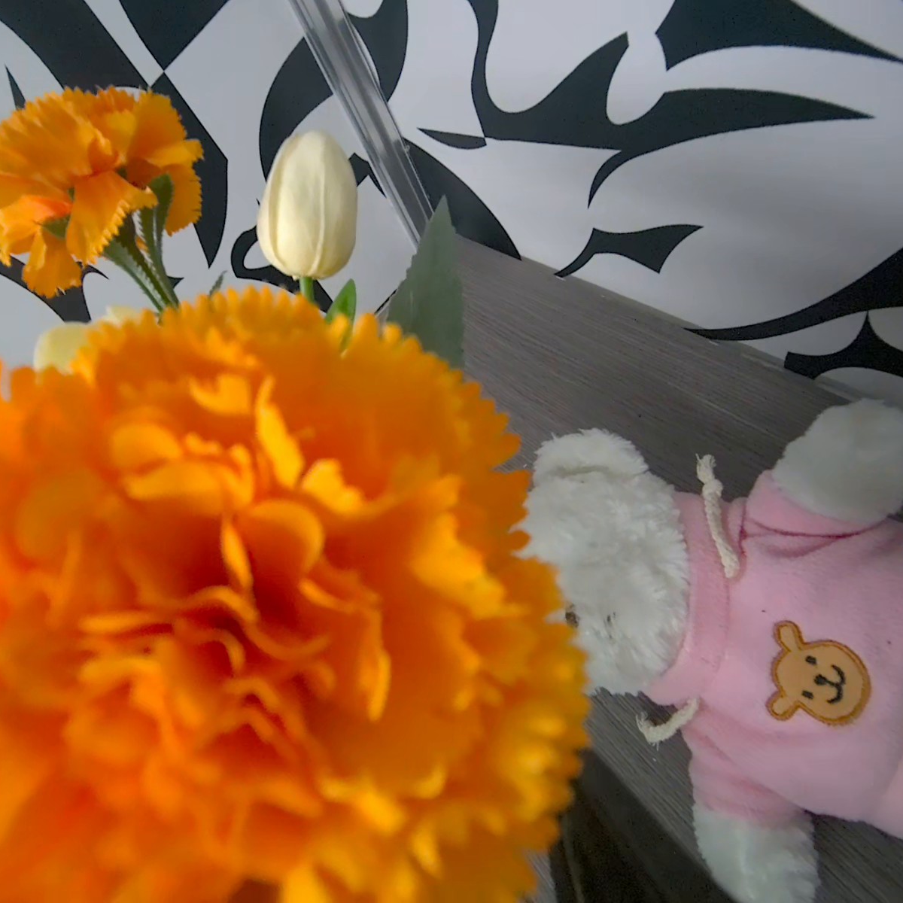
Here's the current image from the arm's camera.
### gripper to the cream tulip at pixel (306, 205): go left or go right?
Left

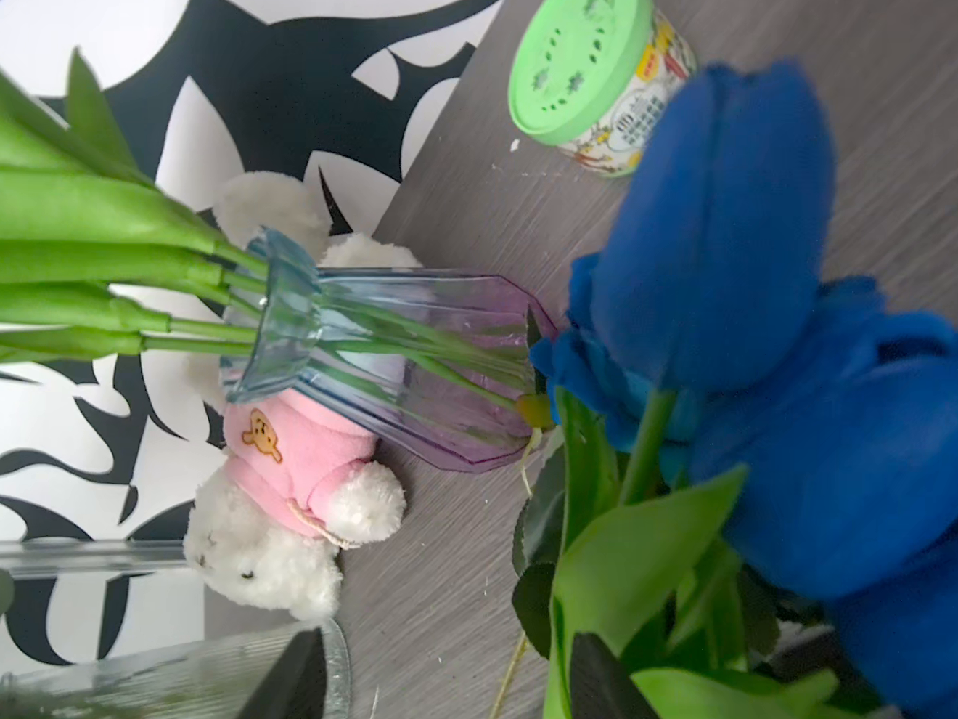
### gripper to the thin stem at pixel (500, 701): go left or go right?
Right

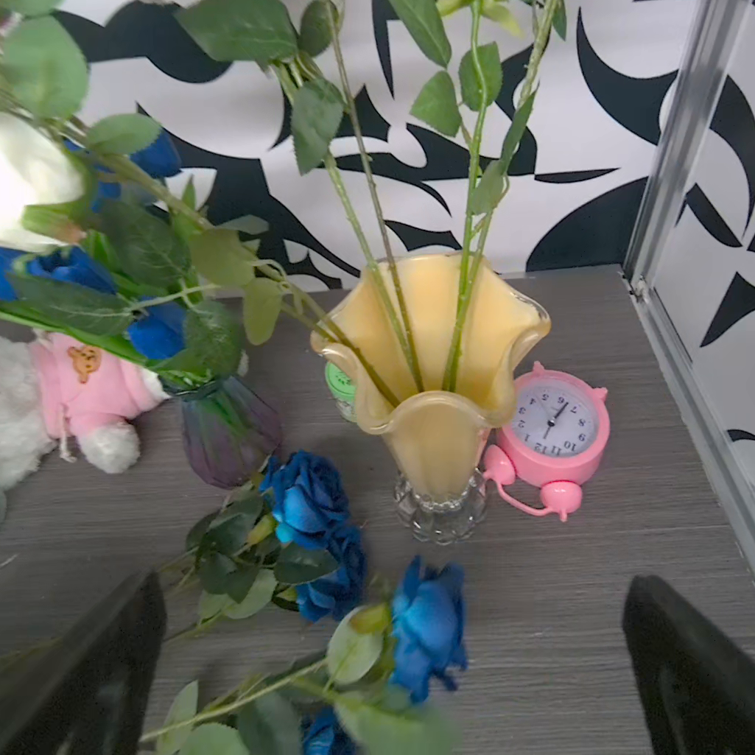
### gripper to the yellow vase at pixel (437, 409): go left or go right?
Right

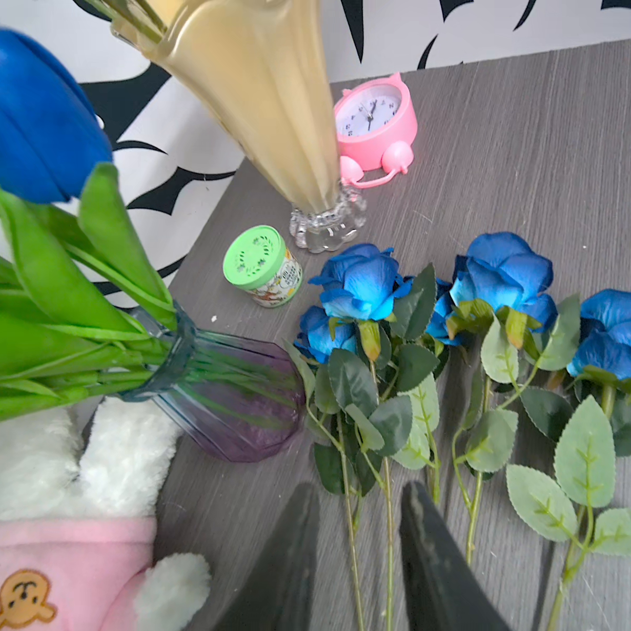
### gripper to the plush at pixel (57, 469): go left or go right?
Left

